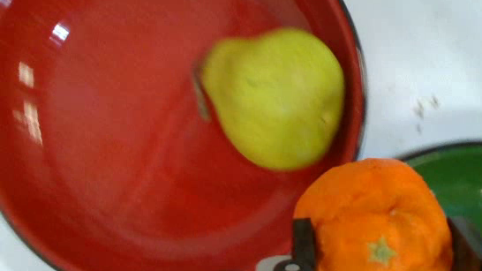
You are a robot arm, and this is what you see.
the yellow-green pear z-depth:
28.0 cm
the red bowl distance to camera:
35.7 cm
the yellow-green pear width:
7.5 cm
